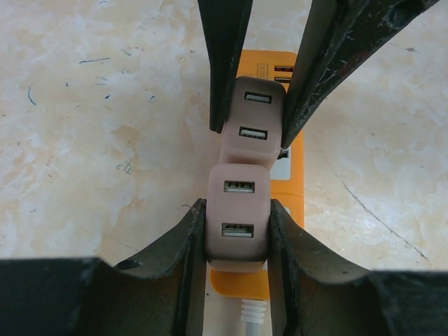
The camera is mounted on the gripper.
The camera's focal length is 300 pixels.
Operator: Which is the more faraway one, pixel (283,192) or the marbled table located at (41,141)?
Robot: the marbled table located at (41,141)
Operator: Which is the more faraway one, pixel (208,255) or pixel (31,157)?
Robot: pixel (31,157)
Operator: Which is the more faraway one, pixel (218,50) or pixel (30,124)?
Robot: pixel (30,124)
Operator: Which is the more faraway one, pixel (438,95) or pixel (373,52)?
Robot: pixel (438,95)
